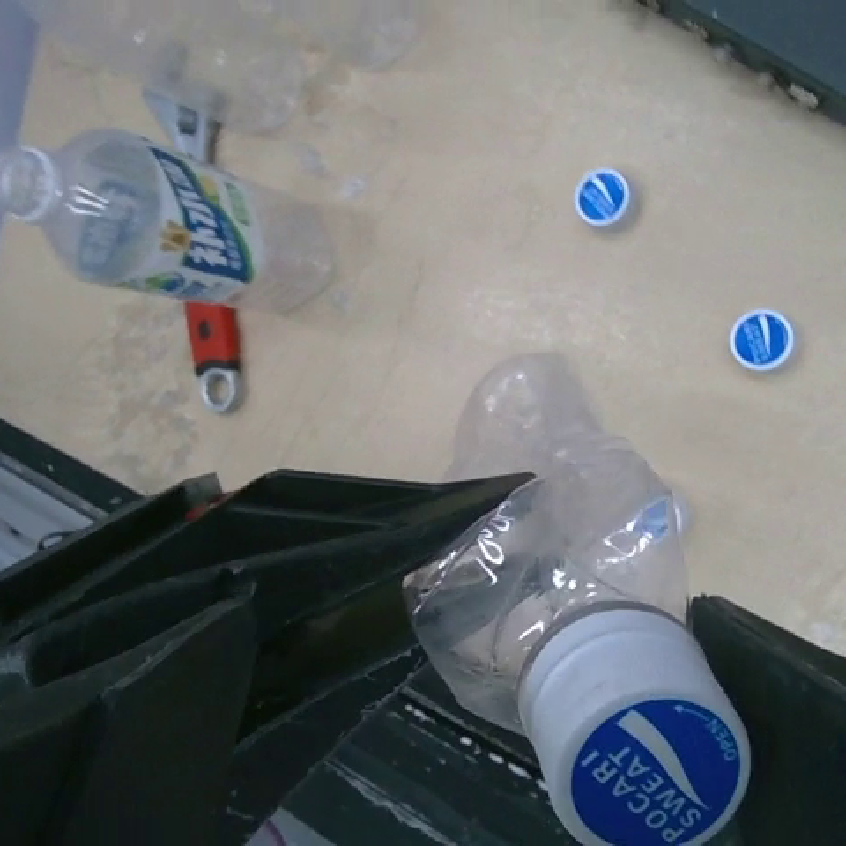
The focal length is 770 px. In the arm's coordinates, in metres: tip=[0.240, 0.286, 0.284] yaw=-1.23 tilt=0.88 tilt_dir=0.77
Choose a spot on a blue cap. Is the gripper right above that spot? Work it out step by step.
Blue cap: at (764, 339)
Spot straight below the gripper: (484, 615)
Error right in the image ≈ 0.028 m
Error up in the image ≈ 0.089 m
Image right, in the arm's axes = (cos(yaw), sin(yaw)) = (cos(-1.23), sin(-1.23)) = (0.334, -0.942)
Image up, in the arm's axes = (-sin(yaw), cos(yaw)) = (0.942, 0.334)
Move = error right × image right + error up × image up = 0.028 × (0.334, -0.942) + 0.089 × (0.942, 0.334) = (0.093, 0.003) m
Goal = tip + move = (0.240, 0.286) + (0.093, 0.003) = (0.333, 0.289) m
Distance to move = √(0.093² + 0.003²) = 0.093 m
Lined up (within 0.02 m)? 0.093 ≥ 0.02, so no
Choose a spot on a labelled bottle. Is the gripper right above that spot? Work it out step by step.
Labelled bottle: at (161, 228)
Spot straight below the gripper: (484, 615)
Error right in the image ≈ -0.224 m
Error up in the image ≈ 0.141 m
Image right, in the arm's axes = (cos(yaw), sin(yaw)) = (cos(-1.23), sin(-1.23)) = (0.334, -0.942)
Image up, in the arm's axes = (-sin(yaw), cos(yaw)) = (0.942, 0.334)
Move = error right × image right + error up × image up = -0.224 × (0.334, -0.942) + 0.141 × (0.942, 0.334) = (0.058, 0.258) m
Goal = tip + move = (0.240, 0.286) + (0.058, 0.258) = (0.298, 0.544) m
Distance to move = √(0.058² + 0.258²) = 0.264 m
Lined up (within 0.02 m)? 0.264 ≥ 0.02, so no
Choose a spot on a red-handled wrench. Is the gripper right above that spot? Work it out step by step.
Red-handled wrench: at (219, 379)
Spot straight below the gripper: (484, 615)
Error right in the image ≈ -0.321 m
Error up in the image ≈ 0.087 m
Image right, in the arm's axes = (cos(yaw), sin(yaw)) = (cos(-1.23), sin(-1.23)) = (0.334, -0.942)
Image up, in the arm's axes = (-sin(yaw), cos(yaw)) = (0.942, 0.334)
Move = error right × image right + error up × image up = -0.321 × (0.334, -0.942) + 0.087 × (0.942, 0.334) = (-0.025, 0.331) m
Goal = tip + move = (0.240, 0.286) + (-0.025, 0.331) = (0.215, 0.617) m
Distance to move = √((-0.025)² + 0.331²) = 0.332 m
Lined up (within 0.02 m)? 0.332 ≥ 0.02, so no
